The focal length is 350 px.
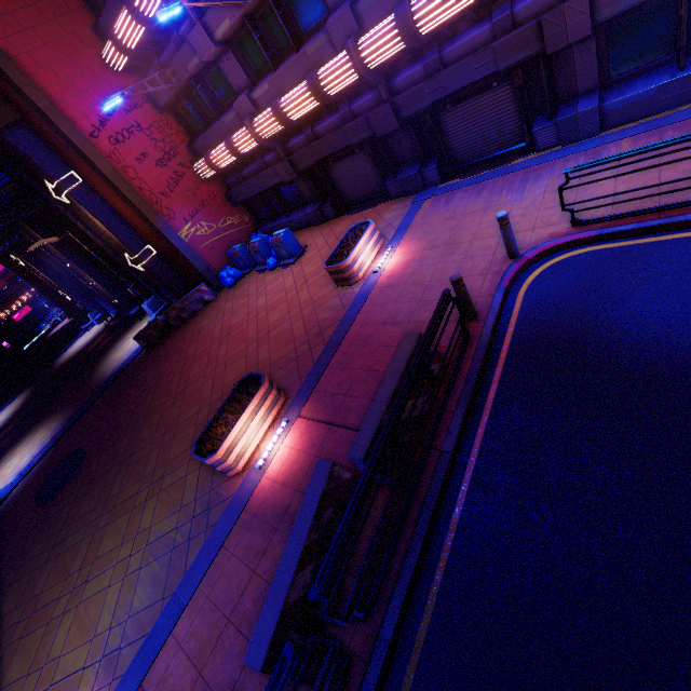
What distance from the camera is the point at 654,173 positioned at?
698cm

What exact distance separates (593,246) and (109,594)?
1208cm

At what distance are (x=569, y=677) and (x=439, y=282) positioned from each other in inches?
270

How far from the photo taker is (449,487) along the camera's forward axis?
5.18m

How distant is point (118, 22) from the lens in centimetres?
1212

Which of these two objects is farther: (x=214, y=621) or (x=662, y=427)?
(x=214, y=621)

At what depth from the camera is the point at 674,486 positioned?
3.89 meters

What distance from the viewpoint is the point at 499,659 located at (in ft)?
12.2

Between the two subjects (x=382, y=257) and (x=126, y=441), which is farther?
(x=126, y=441)

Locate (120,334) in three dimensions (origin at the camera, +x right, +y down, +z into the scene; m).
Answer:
(-14.58, -0.73, 22.38)

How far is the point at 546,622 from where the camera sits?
3.71 m

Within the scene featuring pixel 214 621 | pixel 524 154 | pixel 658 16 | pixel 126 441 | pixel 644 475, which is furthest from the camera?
pixel 126 441

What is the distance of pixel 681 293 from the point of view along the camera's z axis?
17.4ft

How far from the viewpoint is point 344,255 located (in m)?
10.4

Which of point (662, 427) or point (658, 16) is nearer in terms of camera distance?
point (662, 427)

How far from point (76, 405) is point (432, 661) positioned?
19.5 meters

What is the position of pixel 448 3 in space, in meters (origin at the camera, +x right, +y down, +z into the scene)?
(2.37, -7.85, 7.94)

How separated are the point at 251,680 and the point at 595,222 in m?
9.65

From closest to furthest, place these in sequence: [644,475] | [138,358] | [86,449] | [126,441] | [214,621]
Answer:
[644,475] < [214,621] < [126,441] < [86,449] < [138,358]

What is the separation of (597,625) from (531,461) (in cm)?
180

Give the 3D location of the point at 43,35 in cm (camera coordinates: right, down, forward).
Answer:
(-1067, -1098, 1222)

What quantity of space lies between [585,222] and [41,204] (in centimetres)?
2364

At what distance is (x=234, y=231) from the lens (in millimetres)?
17781
